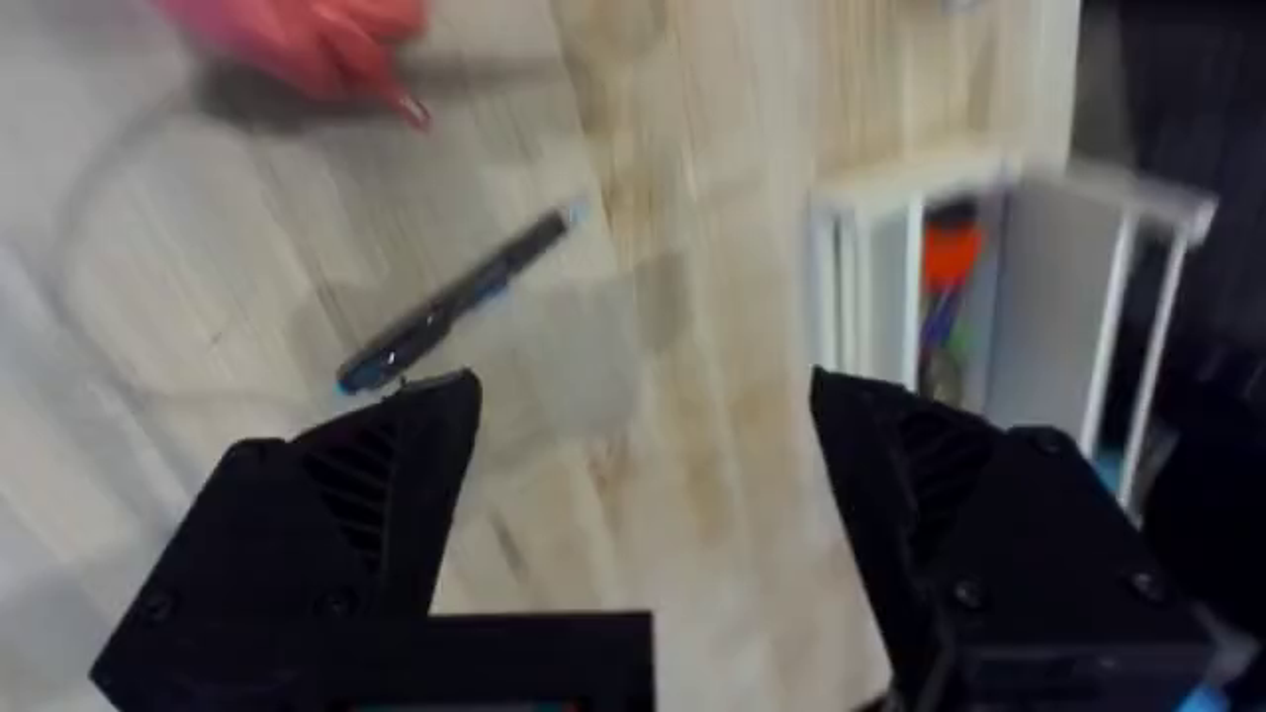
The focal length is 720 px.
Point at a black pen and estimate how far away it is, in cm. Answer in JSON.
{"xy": [459, 297], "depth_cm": 33.9}
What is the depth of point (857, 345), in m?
0.45
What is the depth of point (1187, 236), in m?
0.31
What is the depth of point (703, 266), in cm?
39.2
